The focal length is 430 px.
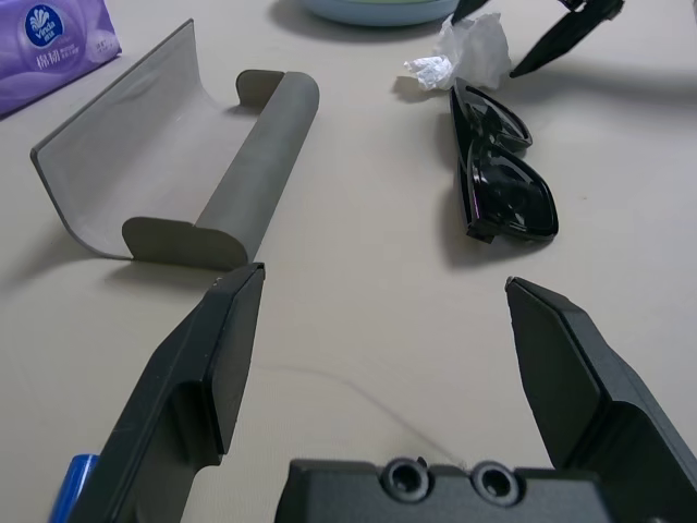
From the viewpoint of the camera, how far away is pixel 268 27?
16.42 inches

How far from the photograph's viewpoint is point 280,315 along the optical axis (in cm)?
18.8

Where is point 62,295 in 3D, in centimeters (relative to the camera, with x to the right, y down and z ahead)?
(-12.9, 1.5, 19.2)

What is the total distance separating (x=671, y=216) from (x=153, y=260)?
0.902 feet

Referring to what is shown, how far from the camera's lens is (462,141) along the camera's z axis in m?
0.264

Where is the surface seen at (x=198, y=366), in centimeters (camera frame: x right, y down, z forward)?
(-2.8, 1.9, 8.0)

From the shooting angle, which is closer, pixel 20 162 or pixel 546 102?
pixel 20 162

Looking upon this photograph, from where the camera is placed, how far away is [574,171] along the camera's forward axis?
0.859 ft

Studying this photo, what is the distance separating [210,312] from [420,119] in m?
0.249

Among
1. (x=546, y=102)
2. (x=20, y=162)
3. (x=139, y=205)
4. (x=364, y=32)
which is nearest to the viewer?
(x=139, y=205)

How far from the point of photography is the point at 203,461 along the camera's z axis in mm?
86

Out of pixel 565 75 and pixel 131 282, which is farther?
pixel 565 75

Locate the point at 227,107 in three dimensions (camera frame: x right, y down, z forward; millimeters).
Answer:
(-87, -113, 309)

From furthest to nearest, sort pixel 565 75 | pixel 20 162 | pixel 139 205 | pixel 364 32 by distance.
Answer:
pixel 364 32
pixel 565 75
pixel 20 162
pixel 139 205

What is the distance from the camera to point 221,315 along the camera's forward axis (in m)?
0.094

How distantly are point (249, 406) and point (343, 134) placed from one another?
0.631ft

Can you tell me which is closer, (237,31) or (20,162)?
(20,162)

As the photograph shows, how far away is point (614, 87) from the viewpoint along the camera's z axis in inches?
13.28

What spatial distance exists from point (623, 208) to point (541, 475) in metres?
0.229

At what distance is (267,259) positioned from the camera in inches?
8.27

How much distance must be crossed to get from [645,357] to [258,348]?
15.9 centimetres

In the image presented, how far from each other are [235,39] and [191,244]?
11.29 inches

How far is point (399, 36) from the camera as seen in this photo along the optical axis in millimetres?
403
